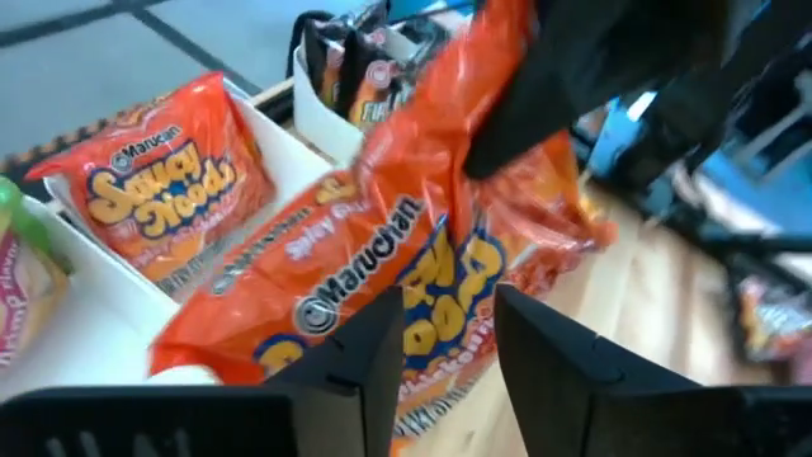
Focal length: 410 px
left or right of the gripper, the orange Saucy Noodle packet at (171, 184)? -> Left!
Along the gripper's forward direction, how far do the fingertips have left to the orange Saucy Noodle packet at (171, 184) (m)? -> 0.158 m along the approach axis.
